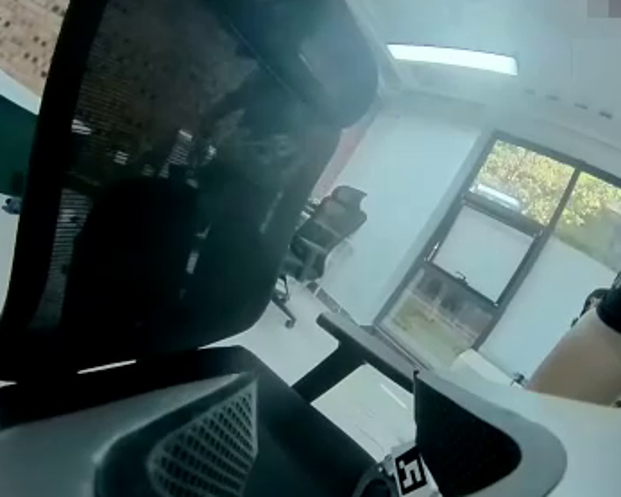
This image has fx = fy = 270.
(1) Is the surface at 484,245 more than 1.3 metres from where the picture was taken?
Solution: yes
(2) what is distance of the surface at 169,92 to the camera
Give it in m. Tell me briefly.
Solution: The estimated depth of the surface at 169,92 from the camera is 0.263 metres.
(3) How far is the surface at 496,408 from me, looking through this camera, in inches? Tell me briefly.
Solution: The estimated depth of the surface at 496,408 from the camera is 2.6 inches.
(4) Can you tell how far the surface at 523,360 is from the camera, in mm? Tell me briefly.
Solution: Measured from the camera, the surface at 523,360 is 1906 millimetres away.
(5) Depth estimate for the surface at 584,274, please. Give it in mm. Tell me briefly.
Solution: From where the picture was taken, the surface at 584,274 is about 1730 millimetres away.
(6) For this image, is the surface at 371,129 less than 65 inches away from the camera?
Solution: no
